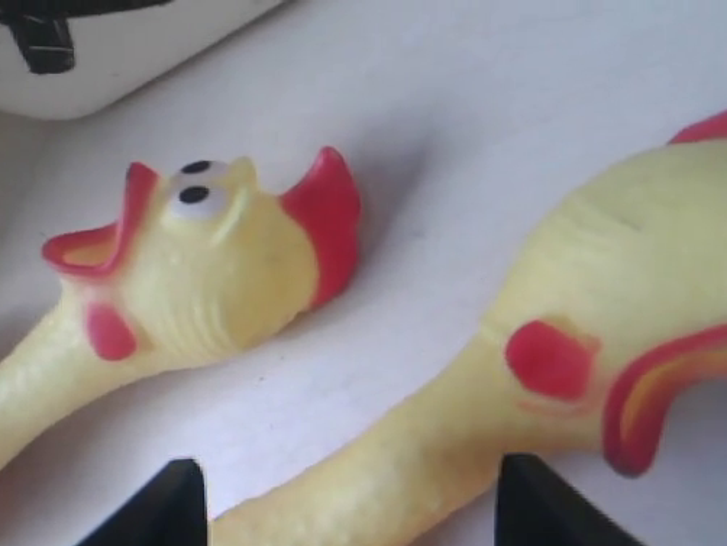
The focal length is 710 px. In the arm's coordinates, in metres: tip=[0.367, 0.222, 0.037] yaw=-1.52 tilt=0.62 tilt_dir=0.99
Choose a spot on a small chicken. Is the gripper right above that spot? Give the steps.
Small chicken: pixel (666, 278)
Going straight down, the gripper lands at: (404, 480)
Error right in the image ≈ 0.046 m
Error up in the image ≈ 0.039 m
Image right, in the arm's axes = (cos(yaw), sin(yaw)) = (cos(-1.52), sin(-1.52)) = (0.051, -0.999)
Image up, in the arm's axes = (-sin(yaw), cos(yaw)) = (0.999, 0.051)
Move = error right × image right + error up × image up = 0.046 × (0.051, -0.999) + 0.039 × (0.999, 0.051) = (0.041, -0.044) m
Goal = tip + move = (0.367, 0.222) + (0.041, -0.044) = (0.408, 0.178) m
Length of the move = √(0.041² + (-0.044)²) = 0.060 m
Lined up (within 0.02 m)? 0.060 ≥ 0.02, so no
